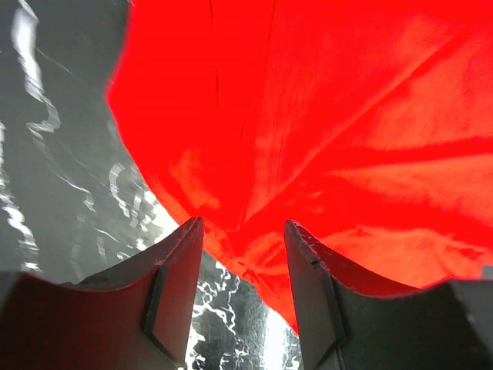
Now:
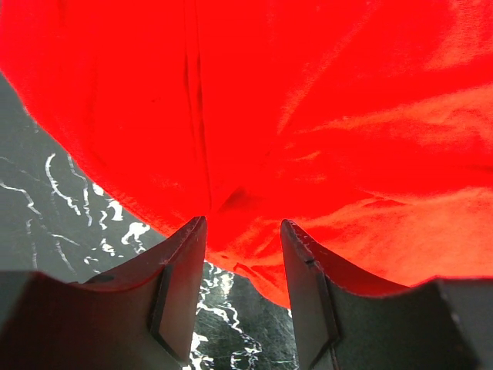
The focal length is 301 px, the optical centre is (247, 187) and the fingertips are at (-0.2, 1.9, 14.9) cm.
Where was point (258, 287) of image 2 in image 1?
[260, 293]
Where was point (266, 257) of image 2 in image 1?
[271, 266]
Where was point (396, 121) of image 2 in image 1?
[375, 177]
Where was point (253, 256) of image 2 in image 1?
[262, 264]
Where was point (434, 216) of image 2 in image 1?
[395, 249]
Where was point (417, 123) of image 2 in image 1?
[389, 180]
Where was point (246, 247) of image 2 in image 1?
[258, 256]
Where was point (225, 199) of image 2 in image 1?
[249, 217]
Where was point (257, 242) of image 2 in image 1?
[267, 253]
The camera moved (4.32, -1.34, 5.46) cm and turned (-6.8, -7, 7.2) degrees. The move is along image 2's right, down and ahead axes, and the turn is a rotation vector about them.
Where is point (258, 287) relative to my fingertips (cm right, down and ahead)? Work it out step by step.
Match in image 1: (260, 293)
Lens distortion: small
With the camera's turn undone = (260, 293) rotated by (6.8, 7, -7.2) degrees = (307, 251)
Parallax in x = 307 - 258 = 49 px
Pixels from centre = 307 - 247 = 60 px
Depth = (focal length * move right - pixels from centre * move ahead) / parallax = (301 * 4.32 - 60 * 5.46) / 49 = (1300.32 - 327.6) / 49 = 972.72 / 49 = 19.9 cm
Right of the camera = (x - centre x) * depth / focal length = (258 - 247) * 19.9 / 301 = 0.7 cm
Down from the camera = (y - centre y) * depth / focal length = (287 - 187) * 19.9 / 301 = 6.6 cm
From the fingertips = (right, down, depth) - fingertips = (0.7, 6.6, 19.9) - (-0.2, 1.9, 14.9) = (0.9, 4.7, 5.0) cm
If I closed now, would that point be between the fingertips? no
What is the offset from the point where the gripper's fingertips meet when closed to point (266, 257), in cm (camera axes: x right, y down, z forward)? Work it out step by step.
Match in image 1: (271, 266)
Lens distortion: small
With the camera's turn undone = (271, 266) rotated by (6.8, 7, -7.2) degrees = (315, 224)
Parallax in x = 315 - 266 = 49 px
Pixels from centre = 315 - 247 = 68 px
Depth = (focal length * move right - pixels from centre * move ahead) / parallax = (301 * 4.32 - 68 * 5.46) / 49 = (1300.32 - 371.28) / 49 = 929.04 / 49 = 19.0 cm
Right of the camera = (x - centre x) * depth / focal length = (266 - 247) * 19.0 / 301 = 1.2 cm
Down from the camera = (y - centre y) * depth / focal length = (257 - 187) * 19.0 / 301 = 4.4 cm
From the fingertips = (right, down, depth) - fingertips = (1.2, 4.4, 19.0) - (-0.2, 1.9, 14.9) = (1.4, 2.5, 4.1) cm
If I closed now, would that point be between the fingertips? no
